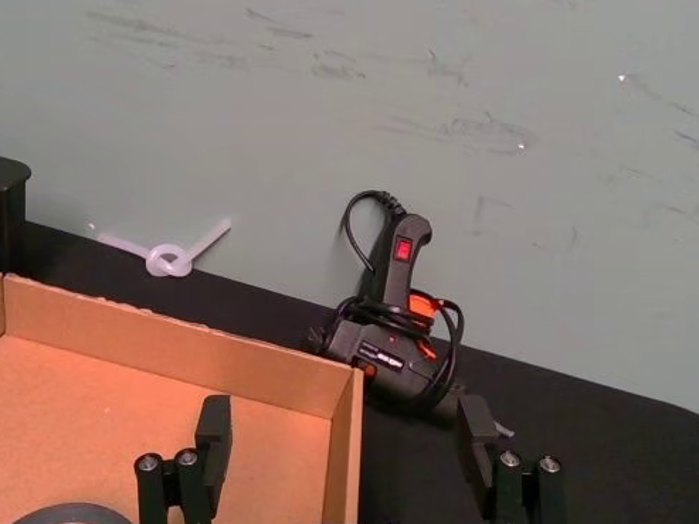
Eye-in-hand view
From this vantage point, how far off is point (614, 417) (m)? The camera is 0.384 metres from point (614, 417).
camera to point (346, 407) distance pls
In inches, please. 11.2 inches or so.
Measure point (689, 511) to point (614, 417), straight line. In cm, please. Just about 6.9 centimetres.
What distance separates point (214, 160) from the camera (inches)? 14.1 inches or so.
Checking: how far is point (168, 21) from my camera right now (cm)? 31.8 centimetres from the camera.
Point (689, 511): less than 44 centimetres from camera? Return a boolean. True
